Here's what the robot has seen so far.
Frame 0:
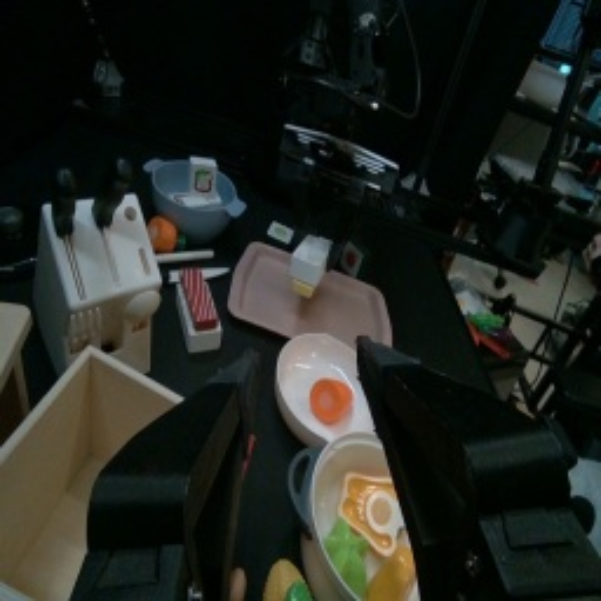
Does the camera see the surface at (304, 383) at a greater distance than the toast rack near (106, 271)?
yes
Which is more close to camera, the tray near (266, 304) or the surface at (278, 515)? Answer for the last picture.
the surface at (278, 515)
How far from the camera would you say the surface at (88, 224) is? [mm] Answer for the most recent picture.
about 265 millimeters
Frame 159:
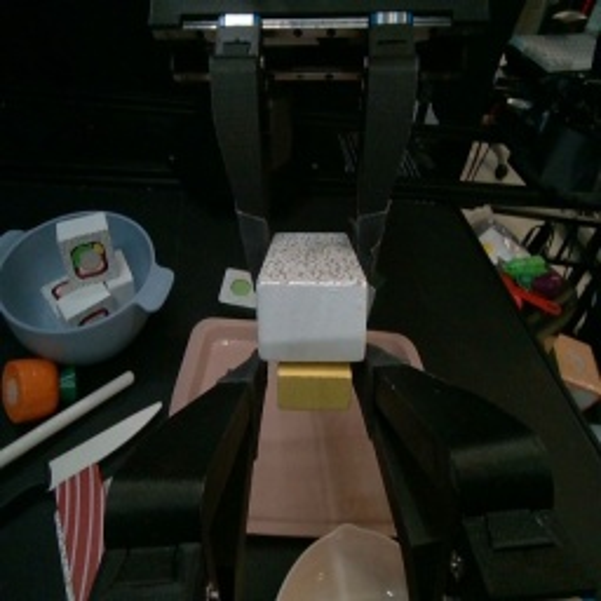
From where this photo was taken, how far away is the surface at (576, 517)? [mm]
about 307 millimeters
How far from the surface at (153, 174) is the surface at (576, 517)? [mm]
about 549 millimeters
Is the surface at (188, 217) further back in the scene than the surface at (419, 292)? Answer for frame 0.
no
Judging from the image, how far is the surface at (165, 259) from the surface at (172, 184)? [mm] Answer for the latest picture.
about 119 millimeters
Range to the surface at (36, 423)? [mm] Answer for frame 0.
about 201 millimeters
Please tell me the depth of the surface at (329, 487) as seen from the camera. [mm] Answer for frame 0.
about 298 millimeters
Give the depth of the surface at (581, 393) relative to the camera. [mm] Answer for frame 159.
about 1036 millimeters
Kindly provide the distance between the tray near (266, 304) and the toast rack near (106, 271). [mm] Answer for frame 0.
about 252 millimeters
